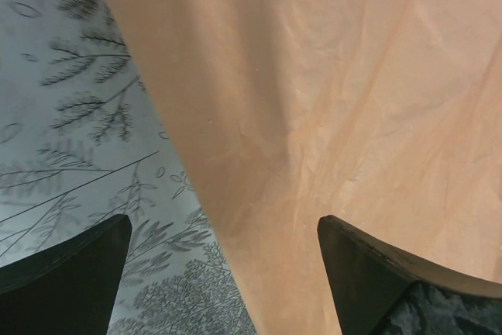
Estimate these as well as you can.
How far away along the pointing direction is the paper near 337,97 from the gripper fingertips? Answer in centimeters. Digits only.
7.8

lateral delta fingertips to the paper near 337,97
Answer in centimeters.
6.5 right

